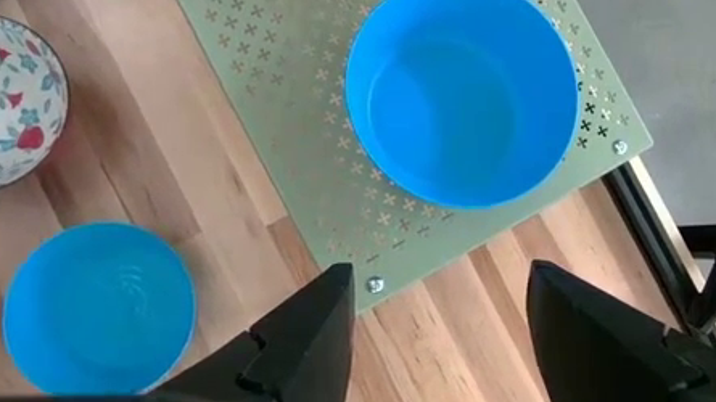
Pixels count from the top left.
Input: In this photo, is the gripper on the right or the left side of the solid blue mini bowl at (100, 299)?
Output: Right.
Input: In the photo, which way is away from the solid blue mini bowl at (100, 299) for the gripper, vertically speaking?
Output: Up.
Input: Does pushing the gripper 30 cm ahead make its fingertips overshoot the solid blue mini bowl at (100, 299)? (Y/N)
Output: Y.
